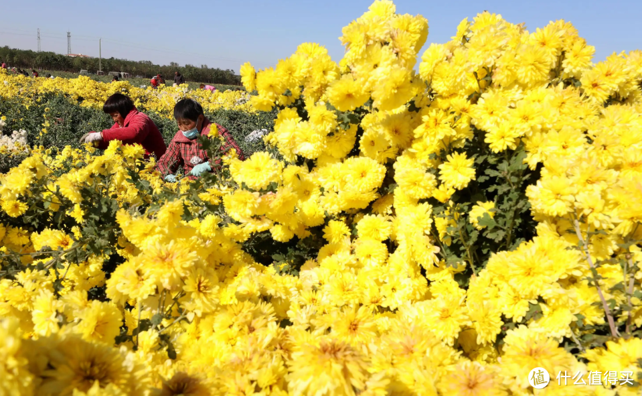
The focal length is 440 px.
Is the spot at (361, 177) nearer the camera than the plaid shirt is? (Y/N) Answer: Y
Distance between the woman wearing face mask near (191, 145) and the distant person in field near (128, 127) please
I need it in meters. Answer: roughly 0.6 m
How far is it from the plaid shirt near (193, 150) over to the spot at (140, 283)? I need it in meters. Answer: roughly 1.8 m
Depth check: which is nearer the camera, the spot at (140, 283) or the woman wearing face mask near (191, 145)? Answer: the spot at (140, 283)
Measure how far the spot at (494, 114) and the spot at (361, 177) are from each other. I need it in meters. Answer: roughly 0.4 m
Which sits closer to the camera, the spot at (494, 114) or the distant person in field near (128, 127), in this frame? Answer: the spot at (494, 114)
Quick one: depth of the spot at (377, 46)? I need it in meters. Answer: roughly 1.3 m
